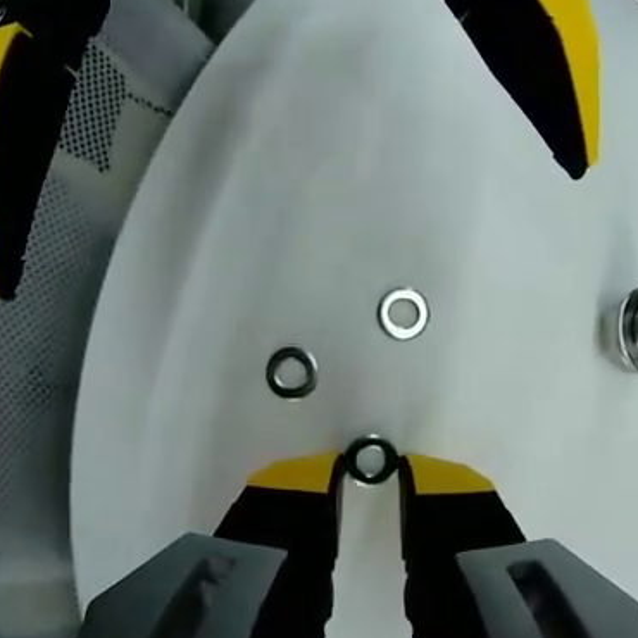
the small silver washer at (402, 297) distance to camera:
13.5 cm
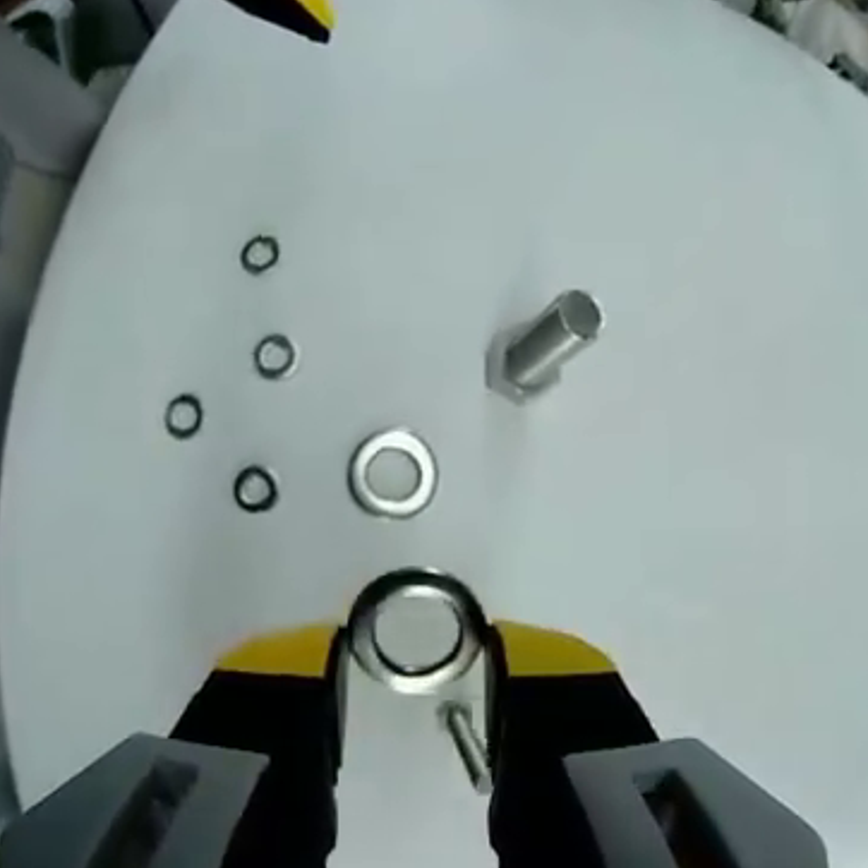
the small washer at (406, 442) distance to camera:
20.5 cm
